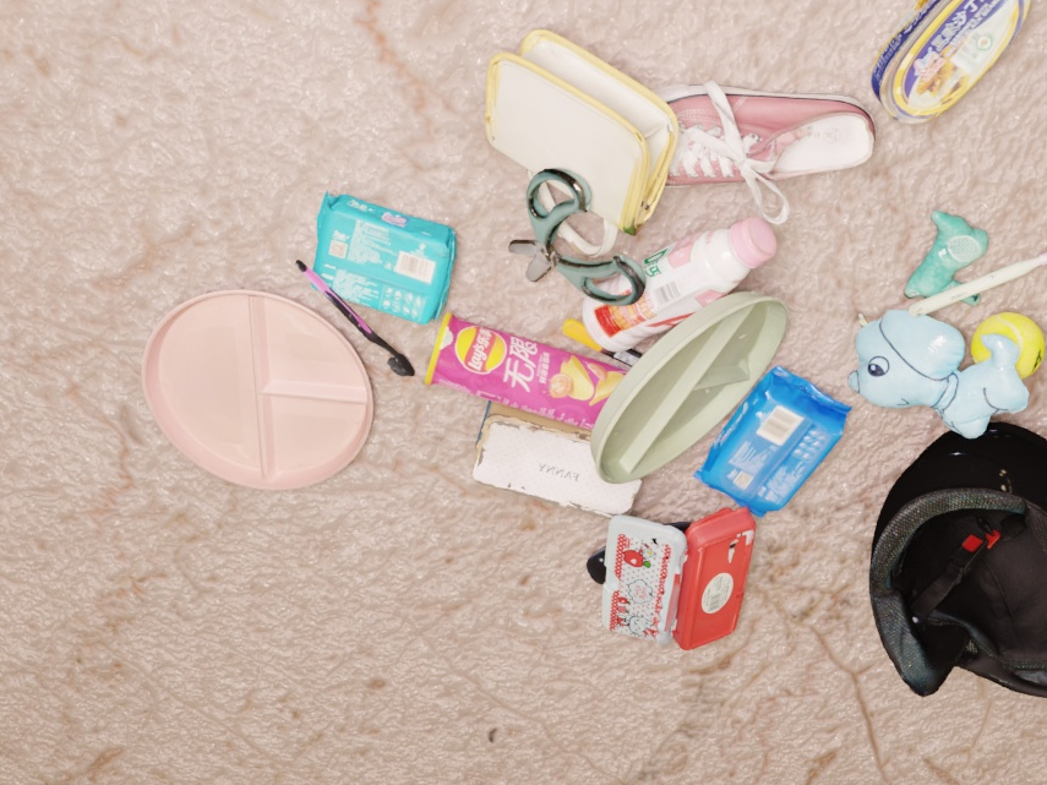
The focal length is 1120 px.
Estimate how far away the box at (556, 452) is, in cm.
112.6
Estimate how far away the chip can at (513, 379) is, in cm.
108.1
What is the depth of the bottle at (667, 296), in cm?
99.4
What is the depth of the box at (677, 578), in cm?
117.1
